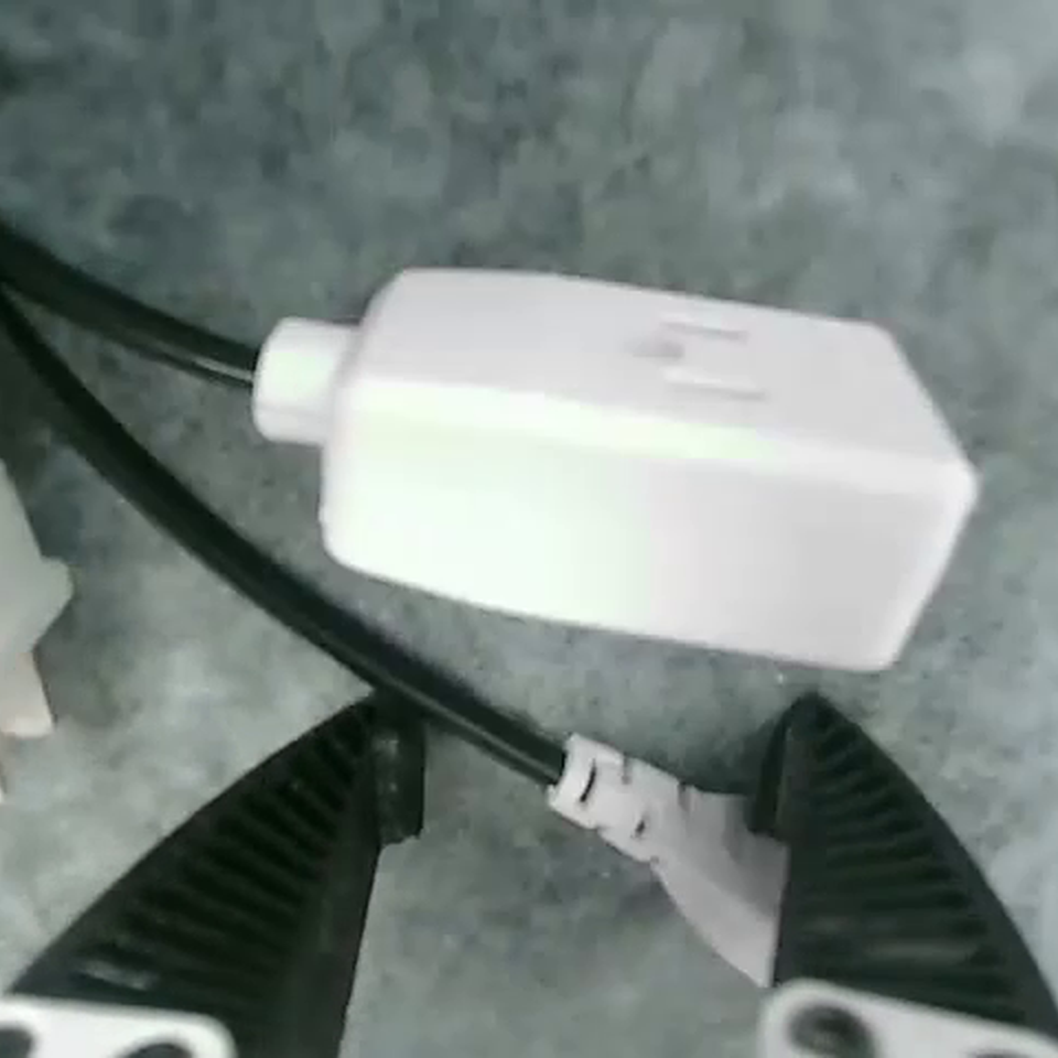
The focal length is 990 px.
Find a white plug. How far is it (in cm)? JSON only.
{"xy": [618, 457], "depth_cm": 7.2}
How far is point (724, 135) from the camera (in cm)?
8.9
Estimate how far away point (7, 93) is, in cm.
8.5
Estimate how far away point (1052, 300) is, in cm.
9.6
